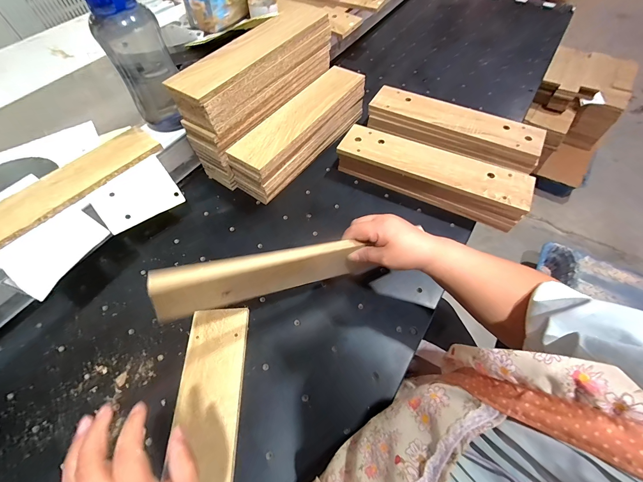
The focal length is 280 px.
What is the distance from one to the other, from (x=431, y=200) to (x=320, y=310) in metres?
0.318

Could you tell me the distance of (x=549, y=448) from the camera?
18.2cm

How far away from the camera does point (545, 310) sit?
11.11 inches

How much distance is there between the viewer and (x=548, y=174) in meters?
1.717

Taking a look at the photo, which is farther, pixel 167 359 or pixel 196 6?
pixel 196 6

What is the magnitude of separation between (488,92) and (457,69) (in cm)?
11.8

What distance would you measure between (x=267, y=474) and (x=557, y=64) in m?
2.108

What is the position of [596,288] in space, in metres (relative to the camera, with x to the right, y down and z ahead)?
(1.120, 0.194, 1.159)

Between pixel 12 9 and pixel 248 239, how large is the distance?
6.163 ft

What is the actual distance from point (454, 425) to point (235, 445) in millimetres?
306

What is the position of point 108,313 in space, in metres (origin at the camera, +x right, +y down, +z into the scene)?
(-0.371, 0.126, 0.496)

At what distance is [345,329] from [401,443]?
232mm

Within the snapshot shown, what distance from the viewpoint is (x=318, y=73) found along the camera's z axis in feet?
2.201

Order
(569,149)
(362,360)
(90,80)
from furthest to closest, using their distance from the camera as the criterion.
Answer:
(569,149)
(90,80)
(362,360)

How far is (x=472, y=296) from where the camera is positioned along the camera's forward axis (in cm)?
35.1

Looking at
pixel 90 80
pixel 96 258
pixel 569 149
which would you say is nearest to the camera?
pixel 96 258

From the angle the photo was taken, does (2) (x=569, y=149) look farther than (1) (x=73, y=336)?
Yes

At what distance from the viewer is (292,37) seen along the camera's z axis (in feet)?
1.790

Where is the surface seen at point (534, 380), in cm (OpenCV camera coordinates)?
(14.9, 9.8, 20.0)

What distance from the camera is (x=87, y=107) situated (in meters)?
0.641

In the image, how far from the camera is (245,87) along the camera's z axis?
0.513 meters

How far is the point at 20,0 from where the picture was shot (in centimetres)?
135.4

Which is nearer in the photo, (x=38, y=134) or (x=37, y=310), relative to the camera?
(x=37, y=310)
